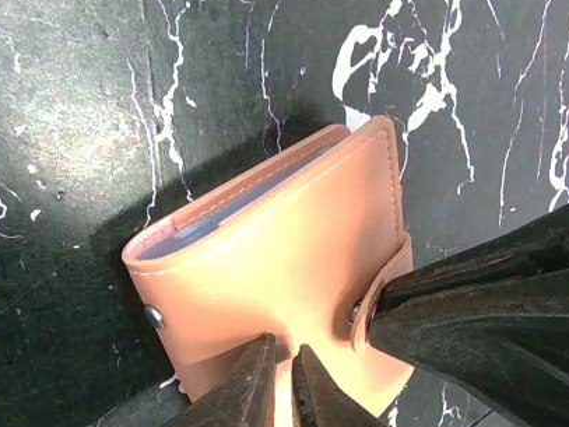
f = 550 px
I need the distance from the fingertips to the card holder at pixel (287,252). In mm, please.
=> Approx. 31 millimetres.
